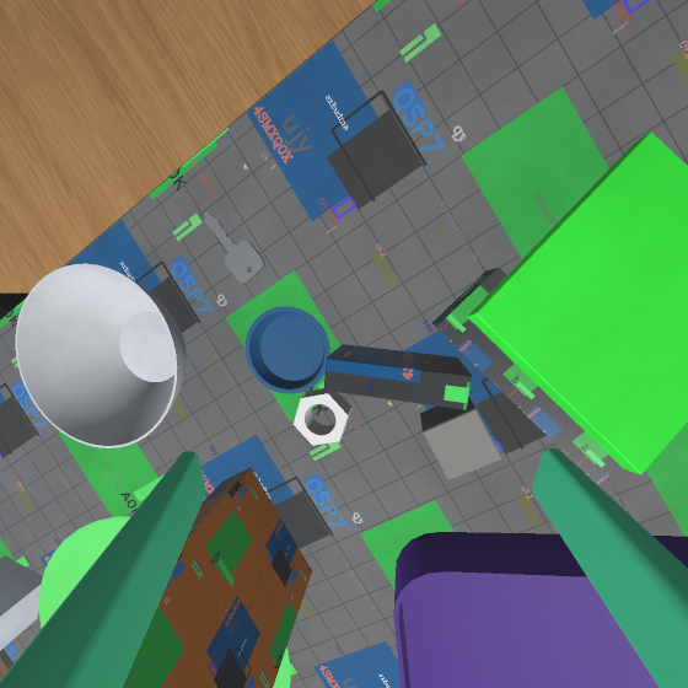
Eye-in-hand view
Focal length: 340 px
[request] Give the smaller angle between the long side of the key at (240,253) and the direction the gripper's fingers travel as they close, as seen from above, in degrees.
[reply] 51
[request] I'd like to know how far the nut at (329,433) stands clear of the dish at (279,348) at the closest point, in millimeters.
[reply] 3
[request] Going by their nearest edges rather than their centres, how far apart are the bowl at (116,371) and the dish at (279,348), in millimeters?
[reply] 36
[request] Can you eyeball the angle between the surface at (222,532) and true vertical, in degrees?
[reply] 0
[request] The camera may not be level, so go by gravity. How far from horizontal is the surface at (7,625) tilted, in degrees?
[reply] 90
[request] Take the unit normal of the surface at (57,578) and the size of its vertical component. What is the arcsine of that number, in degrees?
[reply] 72
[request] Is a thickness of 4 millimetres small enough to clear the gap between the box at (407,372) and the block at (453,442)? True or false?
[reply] true
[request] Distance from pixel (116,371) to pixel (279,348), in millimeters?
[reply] 123
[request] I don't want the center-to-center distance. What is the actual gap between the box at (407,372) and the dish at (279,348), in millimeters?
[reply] 6
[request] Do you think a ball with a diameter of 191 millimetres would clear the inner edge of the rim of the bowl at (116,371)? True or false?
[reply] false
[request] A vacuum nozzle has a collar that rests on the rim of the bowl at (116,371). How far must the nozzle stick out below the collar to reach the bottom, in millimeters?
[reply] 47
